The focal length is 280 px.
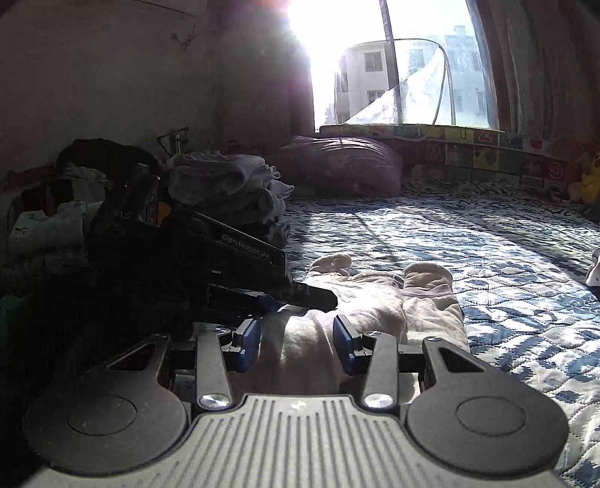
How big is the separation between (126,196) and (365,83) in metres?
1.893

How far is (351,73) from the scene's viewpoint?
5.261 ft

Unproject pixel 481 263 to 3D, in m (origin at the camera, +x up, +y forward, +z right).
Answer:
(-0.017, 0.420, 0.331)

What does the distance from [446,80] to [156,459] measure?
1.885 m

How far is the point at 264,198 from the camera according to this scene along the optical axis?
520 mm

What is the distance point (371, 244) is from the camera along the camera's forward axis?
1.788ft

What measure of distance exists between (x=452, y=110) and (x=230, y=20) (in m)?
1.959

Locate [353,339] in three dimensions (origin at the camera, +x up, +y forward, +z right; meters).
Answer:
(-0.029, 0.092, 0.020)

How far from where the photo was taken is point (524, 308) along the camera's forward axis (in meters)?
0.272

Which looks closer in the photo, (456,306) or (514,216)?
(456,306)

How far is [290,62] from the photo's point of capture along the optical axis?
174.9 cm

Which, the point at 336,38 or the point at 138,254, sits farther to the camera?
the point at 336,38

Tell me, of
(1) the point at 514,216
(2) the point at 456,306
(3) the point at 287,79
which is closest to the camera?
(2) the point at 456,306

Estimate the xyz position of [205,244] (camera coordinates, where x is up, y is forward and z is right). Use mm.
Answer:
(5, 155, -52)

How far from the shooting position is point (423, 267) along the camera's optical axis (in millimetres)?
333

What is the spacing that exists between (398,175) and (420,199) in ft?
0.645

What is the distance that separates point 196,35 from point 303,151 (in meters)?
1.637

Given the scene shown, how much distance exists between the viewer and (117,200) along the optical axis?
6.10 inches

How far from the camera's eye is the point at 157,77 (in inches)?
60.67

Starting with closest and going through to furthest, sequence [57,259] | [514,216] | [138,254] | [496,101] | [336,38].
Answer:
[138,254] → [57,259] → [514,216] → [496,101] → [336,38]

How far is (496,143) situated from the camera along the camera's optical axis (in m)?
1.230

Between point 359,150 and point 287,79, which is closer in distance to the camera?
point 359,150

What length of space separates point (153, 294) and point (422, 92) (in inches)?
71.38
